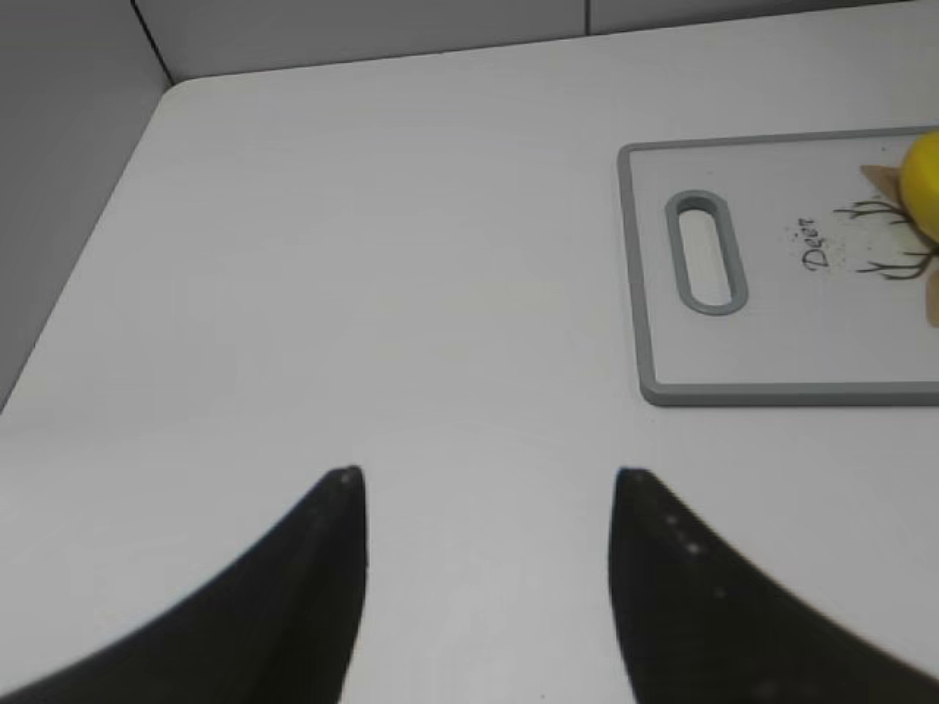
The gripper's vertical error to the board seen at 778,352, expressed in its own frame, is 8.0 centimetres down.
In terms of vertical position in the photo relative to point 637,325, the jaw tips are further down.
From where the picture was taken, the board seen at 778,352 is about 40.0 centimetres away.
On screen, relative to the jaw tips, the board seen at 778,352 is higher.
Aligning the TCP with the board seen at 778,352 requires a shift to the right.
